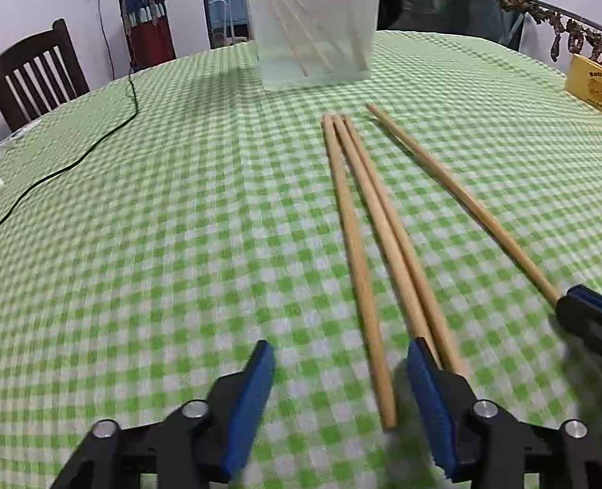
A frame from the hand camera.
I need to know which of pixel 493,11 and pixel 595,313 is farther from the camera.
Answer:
pixel 493,11
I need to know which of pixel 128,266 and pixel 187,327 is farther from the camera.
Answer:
pixel 128,266
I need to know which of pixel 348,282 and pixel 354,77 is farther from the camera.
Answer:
pixel 354,77
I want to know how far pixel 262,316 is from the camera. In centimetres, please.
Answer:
approx. 14.0 centimeters
